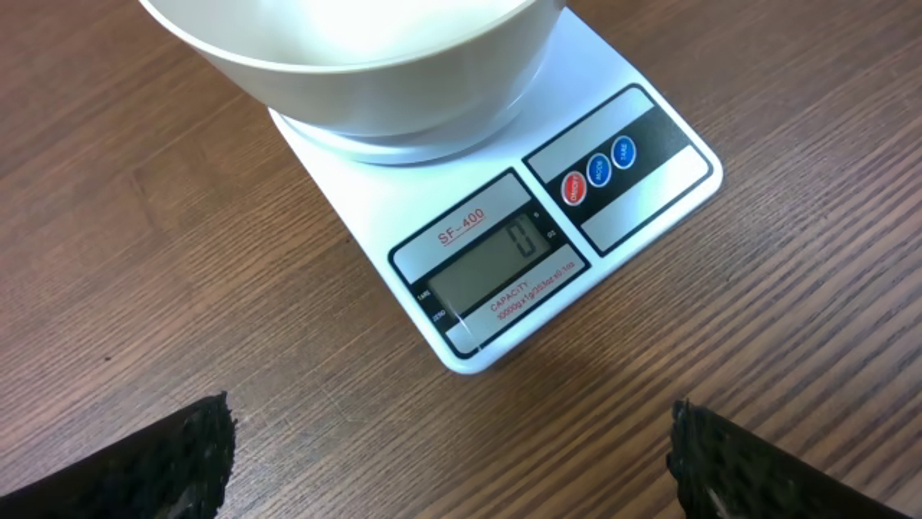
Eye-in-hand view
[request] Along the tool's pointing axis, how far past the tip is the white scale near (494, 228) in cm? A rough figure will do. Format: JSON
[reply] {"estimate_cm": 12}
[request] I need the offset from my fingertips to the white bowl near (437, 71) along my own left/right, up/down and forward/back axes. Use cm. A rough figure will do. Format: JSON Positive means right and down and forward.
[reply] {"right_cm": -1, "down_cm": -6, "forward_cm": 8}
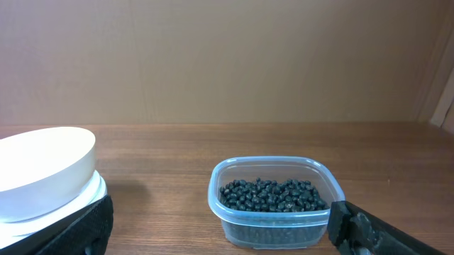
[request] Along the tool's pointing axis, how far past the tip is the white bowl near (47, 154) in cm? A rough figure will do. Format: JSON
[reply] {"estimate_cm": 25}
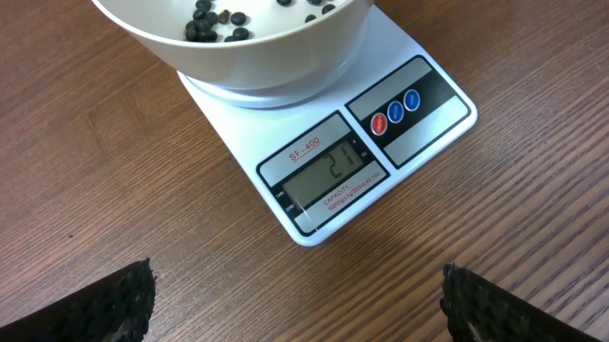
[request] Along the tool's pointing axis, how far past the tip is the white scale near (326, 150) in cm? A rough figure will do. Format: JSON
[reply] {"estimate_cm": 12}
